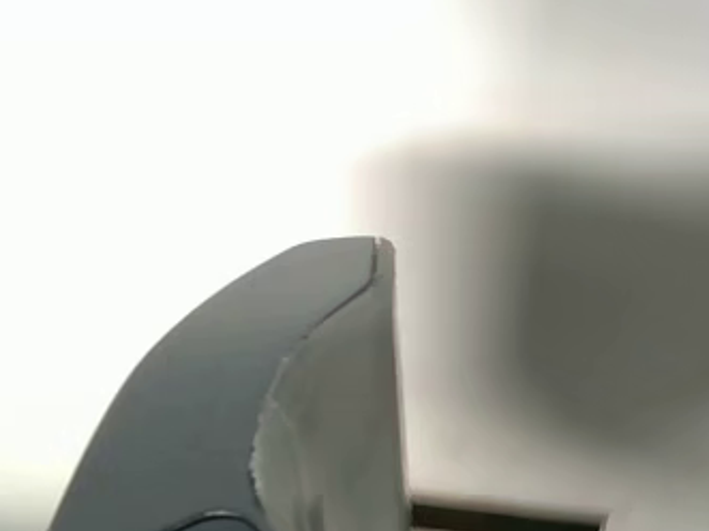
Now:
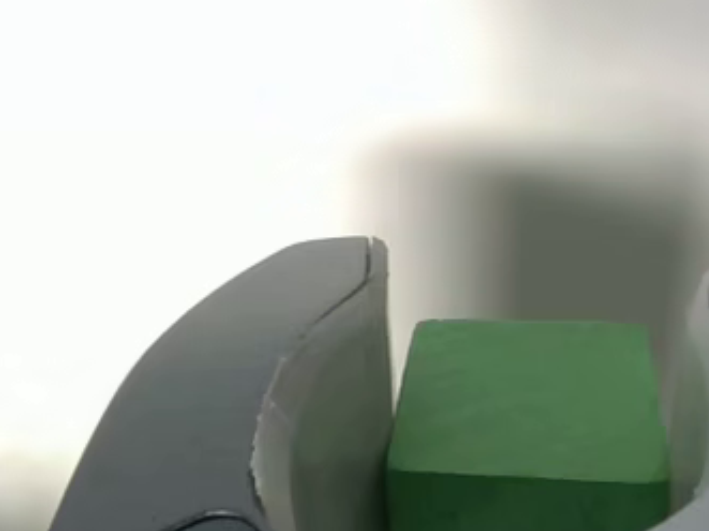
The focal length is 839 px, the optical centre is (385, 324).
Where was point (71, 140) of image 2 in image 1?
[93, 22]
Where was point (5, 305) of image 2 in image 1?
[38, 224]
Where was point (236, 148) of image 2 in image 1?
[269, 9]
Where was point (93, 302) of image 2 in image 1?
[130, 210]
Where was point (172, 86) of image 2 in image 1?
out of view
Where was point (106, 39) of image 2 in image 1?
out of view
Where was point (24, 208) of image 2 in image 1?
[50, 109]
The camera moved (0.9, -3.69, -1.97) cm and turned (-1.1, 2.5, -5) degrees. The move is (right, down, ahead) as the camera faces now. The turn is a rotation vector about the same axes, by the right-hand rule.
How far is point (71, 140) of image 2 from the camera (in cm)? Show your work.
Same point in image 1: (93, 22)
Lens distortion: small
Without the rotation = (93, 22) rotated by (1.1, -2.5, 5) degrees = (78, -28)
Disparity in y = -28 − 140 = -168 px
Pixels from centre = -28 − 324 = -352 px
Depth = (focal length × move down − pixels from centre × move ahead) ÷ disparity = (839 × (-3.69) − (-352) × (-1.97)) ÷ (-168) = (-3095.91 − 693.44) ÷ (-168) = -3789.35 ÷ (-168) = 22.6 cm
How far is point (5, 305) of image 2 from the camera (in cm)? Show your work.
Same point in image 1: (38, 224)
Lens distortion: small
Without the rotation = (38, 224) rotated by (1.1, -2.5, 5) degrees = (4, 173)
Disparity in y = 173 − 305 = -132 px
Pixels from centre = 173 − 324 = -151 px
Depth = (focal length × move down − pixels from centre × move ahead) ÷ disparity = (839 × (-3.69) − (-151) × (-1.97)) ÷ (-132) = (-3095.91 − 297.47) ÷ (-132) = -3393.38 ÷ (-132) = 25.7 cm
